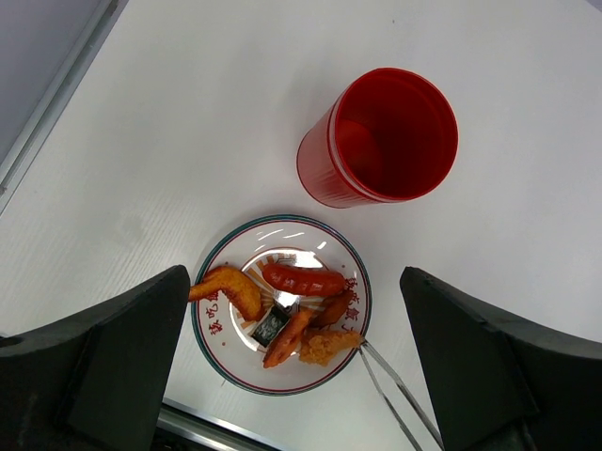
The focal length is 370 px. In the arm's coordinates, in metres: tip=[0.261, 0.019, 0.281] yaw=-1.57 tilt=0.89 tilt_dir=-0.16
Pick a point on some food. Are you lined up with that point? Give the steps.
Food: pixel (239, 288)
Going straight down, the gripper lands at: (251, 248)
Error right in the image: about -0.013 m
Error up in the image: about -0.042 m
Image right, in the arm's axes = (cos(yaw), sin(yaw)) = (cos(-1.57), sin(-1.57)) = (0.001, -1.000)
Image up, in the arm's axes = (-sin(yaw), cos(yaw)) = (1.000, 0.001)
Move = error right * image right + error up * image up = -0.013 * (0.001, -1.000) + (-0.042) * (1.000, 0.001) = (-0.042, 0.013) m
Target = tip + move = (0.261, 0.019) + (-0.042, 0.013) = (0.219, 0.032) m
Distance to move = sqrt((-0.042)^2 + 0.013^2) = 0.044 m
Lined up (within 0.02 m)? 0.044 >= 0.02, so no
